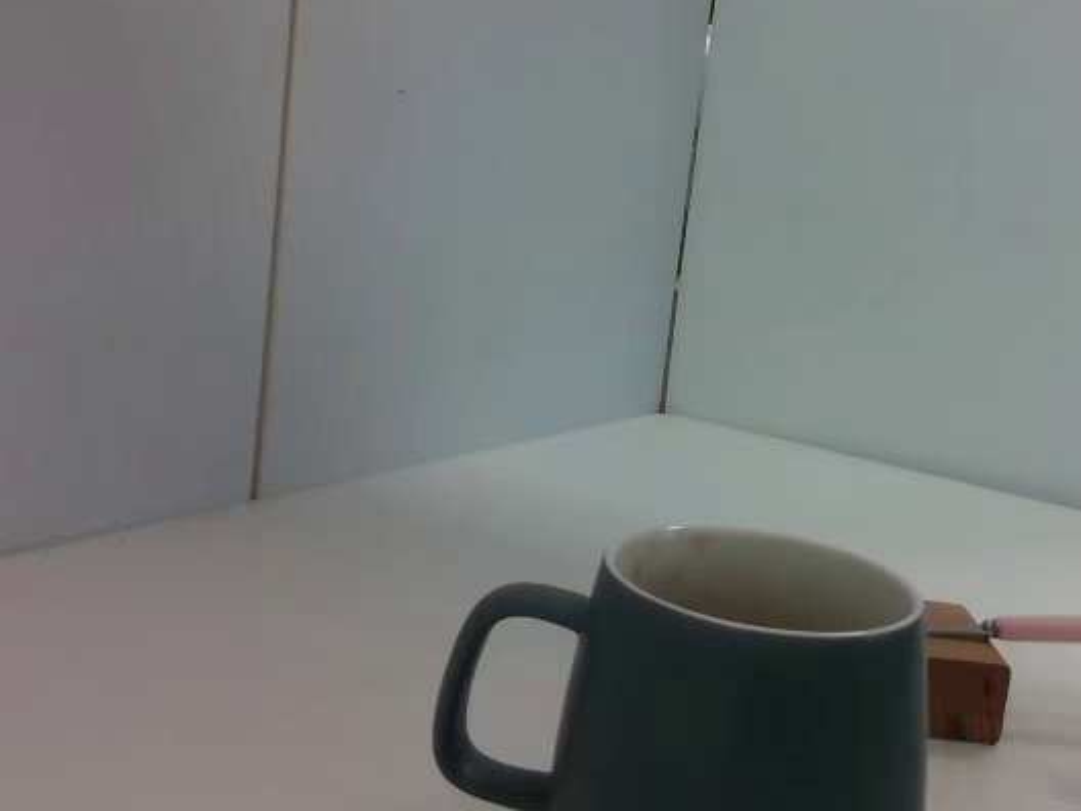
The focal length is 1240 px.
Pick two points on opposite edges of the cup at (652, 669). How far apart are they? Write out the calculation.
Physical size ≈ 12.0 cm
Endpoints: (447, 669), (924, 669)
Size in pixels = 924 − 447 = 477 px
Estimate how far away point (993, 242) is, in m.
0.873
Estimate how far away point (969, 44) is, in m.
0.873
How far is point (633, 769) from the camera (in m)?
0.276
